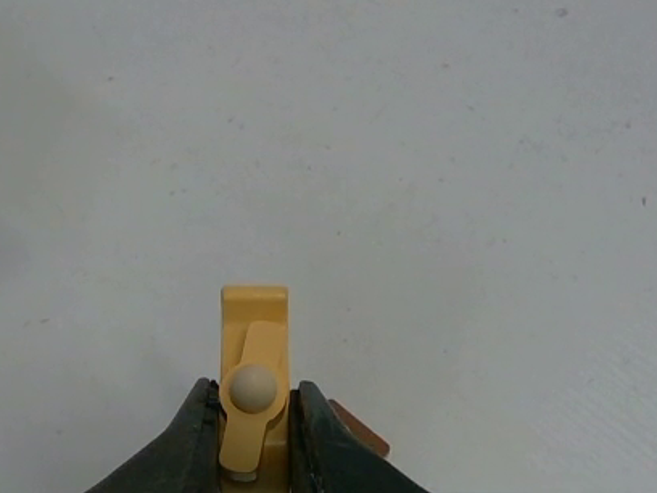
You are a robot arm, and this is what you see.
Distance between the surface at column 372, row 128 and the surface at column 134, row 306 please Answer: 0.162 m.
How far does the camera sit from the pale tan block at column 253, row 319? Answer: 0.133 m.
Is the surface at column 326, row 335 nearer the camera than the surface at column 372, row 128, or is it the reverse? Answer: The surface at column 326, row 335.
